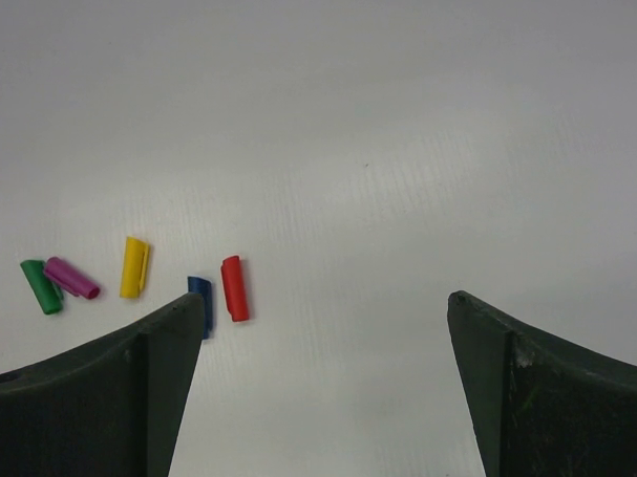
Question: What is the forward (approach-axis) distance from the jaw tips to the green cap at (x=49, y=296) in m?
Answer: 0.074 m

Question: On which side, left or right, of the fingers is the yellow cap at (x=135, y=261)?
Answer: left

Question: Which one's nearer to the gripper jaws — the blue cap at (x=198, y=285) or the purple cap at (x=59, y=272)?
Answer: the blue cap

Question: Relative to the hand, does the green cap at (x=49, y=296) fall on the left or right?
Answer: left

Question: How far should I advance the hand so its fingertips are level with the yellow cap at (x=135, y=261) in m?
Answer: 0.090 m

